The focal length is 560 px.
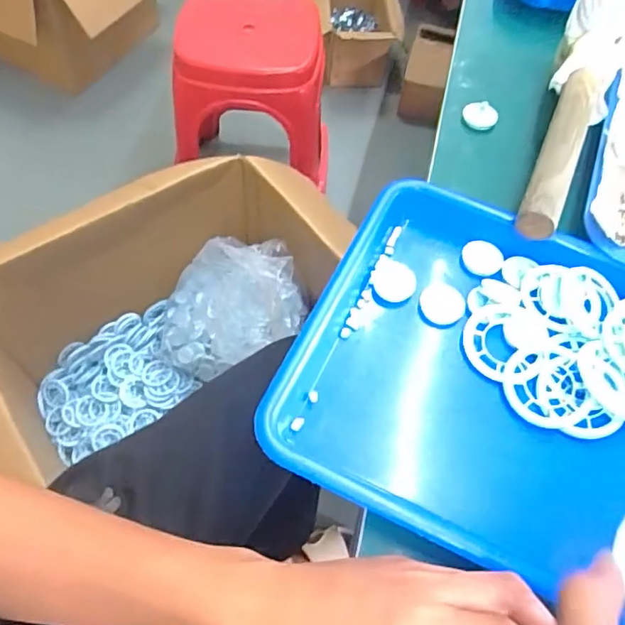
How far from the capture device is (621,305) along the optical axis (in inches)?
15.89

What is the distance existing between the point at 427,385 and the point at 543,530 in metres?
0.115

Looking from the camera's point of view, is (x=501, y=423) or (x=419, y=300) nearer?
(x=501, y=423)

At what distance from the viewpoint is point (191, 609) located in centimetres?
27.7

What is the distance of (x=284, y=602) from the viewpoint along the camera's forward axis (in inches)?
10.56

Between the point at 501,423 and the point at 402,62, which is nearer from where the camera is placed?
the point at 501,423

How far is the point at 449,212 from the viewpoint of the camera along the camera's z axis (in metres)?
0.440

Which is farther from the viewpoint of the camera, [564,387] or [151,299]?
[151,299]

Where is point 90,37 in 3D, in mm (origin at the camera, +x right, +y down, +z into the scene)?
(-577, -715, 1445)

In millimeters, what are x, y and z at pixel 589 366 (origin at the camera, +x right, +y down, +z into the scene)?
(187, 36, 375)

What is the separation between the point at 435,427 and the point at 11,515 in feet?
0.867

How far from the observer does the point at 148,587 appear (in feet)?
0.933

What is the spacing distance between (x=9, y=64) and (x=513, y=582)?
1.913 metres

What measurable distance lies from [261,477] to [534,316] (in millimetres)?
286

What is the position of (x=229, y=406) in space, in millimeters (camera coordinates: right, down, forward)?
(-85, 96, 569)

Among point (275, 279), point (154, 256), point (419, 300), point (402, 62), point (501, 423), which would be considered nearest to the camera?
point (501, 423)

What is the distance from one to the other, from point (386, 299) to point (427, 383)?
0.068 m

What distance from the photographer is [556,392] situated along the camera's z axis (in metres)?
0.371

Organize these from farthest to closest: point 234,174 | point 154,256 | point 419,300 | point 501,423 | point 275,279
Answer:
point 154,256 → point 234,174 → point 275,279 → point 419,300 → point 501,423

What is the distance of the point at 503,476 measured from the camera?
1.188ft

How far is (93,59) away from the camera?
1.523 meters

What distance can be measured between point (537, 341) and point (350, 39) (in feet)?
4.435

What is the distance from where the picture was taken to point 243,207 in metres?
0.957
